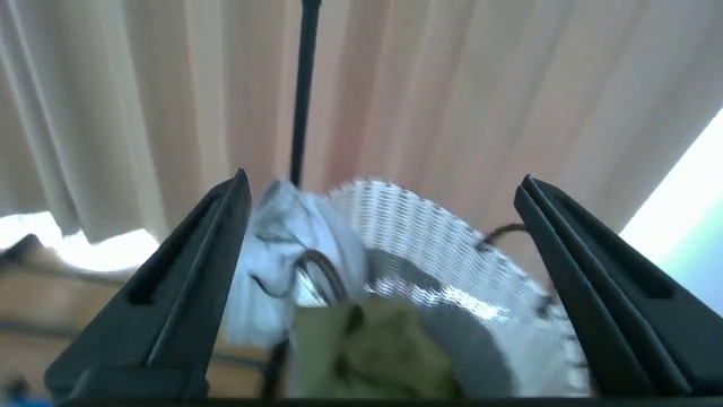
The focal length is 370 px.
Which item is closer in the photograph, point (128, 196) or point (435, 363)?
point (435, 363)

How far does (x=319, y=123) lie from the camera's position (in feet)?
2.678

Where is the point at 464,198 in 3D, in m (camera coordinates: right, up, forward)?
(0.290, 0.010, 0.989)

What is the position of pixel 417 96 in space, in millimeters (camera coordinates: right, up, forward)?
(130, 229, 795)

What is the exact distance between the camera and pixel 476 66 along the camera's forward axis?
759mm

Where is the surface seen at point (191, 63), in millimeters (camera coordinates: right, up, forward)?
(-328, 273, 717)

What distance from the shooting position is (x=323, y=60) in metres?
0.728

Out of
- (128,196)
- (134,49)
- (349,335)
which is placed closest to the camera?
(349,335)

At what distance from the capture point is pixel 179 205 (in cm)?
91.6

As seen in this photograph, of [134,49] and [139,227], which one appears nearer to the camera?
[134,49]

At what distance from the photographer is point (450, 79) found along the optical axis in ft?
2.543

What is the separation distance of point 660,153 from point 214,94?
0.960m

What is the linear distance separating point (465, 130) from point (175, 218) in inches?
30.00

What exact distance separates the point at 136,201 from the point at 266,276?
0.664m

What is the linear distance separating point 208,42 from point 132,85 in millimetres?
178

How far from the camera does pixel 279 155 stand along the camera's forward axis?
33.79 inches

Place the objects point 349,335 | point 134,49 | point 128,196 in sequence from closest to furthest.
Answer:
point 349,335
point 134,49
point 128,196

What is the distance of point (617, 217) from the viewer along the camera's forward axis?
867 millimetres

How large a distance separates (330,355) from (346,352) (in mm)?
16

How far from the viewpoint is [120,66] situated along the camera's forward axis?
0.699 meters

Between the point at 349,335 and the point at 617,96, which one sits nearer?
the point at 349,335

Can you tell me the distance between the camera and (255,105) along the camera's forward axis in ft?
2.547

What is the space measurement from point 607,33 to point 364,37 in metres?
0.499
